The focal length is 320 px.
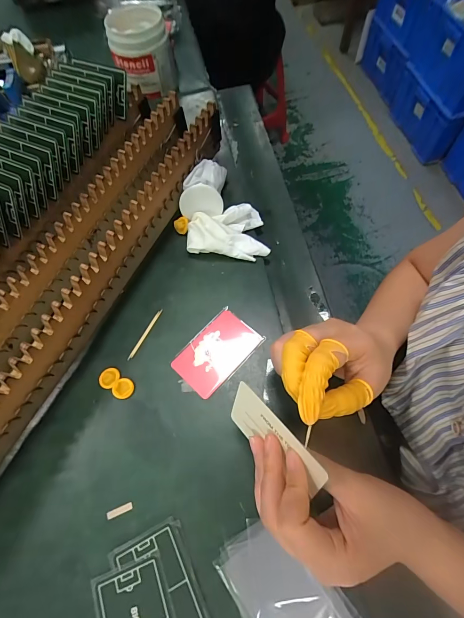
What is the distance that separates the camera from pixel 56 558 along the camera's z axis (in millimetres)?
266

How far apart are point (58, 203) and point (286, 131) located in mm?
1476

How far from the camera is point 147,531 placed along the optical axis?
26.8 cm

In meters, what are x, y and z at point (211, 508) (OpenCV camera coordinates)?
(-0.018, 0.174, 0.276)

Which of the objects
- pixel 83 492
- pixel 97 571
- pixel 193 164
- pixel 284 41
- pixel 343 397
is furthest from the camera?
pixel 284 41

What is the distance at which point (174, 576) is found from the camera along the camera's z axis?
0.25 m

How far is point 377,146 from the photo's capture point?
5.073 ft

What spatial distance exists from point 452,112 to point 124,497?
5.709 ft

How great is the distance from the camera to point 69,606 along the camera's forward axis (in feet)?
0.82

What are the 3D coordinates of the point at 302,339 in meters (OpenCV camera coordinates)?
(0.052, 0.023, 0.233)

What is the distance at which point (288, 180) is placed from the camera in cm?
143.6

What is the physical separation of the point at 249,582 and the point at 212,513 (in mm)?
54

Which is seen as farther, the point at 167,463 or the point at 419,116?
the point at 419,116

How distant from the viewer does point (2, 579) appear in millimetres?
261

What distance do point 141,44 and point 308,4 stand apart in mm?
2061

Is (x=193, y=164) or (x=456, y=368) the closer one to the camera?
(x=456, y=368)

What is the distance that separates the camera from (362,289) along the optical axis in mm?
1202

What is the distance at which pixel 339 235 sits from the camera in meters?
1.32

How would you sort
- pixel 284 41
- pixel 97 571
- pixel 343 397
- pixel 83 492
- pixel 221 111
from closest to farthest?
1. pixel 343 397
2. pixel 97 571
3. pixel 83 492
4. pixel 221 111
5. pixel 284 41

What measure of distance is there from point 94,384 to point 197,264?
0.572 ft

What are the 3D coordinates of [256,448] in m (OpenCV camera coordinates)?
(0.018, 0.104, 0.236)

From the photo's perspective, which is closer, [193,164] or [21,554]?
[21,554]

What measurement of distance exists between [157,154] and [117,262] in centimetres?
16.4
